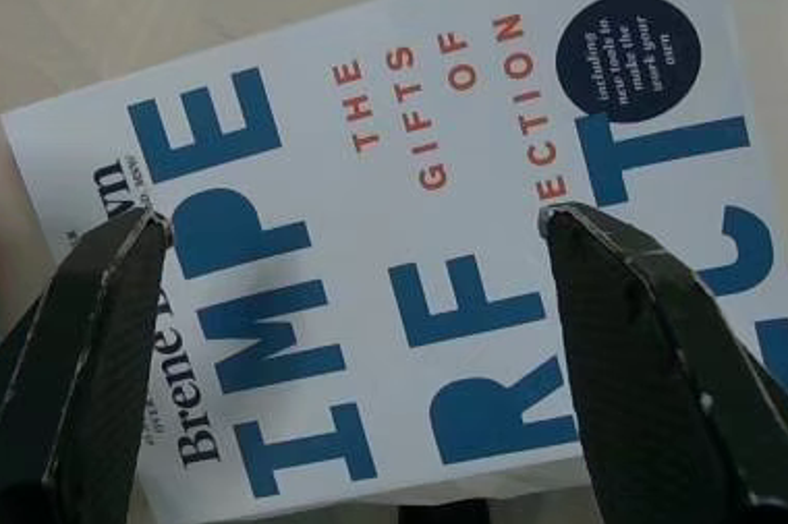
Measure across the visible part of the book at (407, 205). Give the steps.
Real span ≈ 14.3 cm
Opposite edges: (351, 9), (484, 473)
Span in the image = √((484 - 351)² + (473 - 9)²) = 483 px
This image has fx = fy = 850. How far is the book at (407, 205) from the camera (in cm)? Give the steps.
Depth = focal length · real span / span in the image = 850 · 14.3 / 483 = 25.2 cm
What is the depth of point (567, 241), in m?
0.11
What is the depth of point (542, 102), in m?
0.24
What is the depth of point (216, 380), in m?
0.26
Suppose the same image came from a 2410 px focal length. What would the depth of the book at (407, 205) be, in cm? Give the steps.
Depth = focal length · real span / span in the image = 2410 · 14.3 / 483 = 71.4 cm
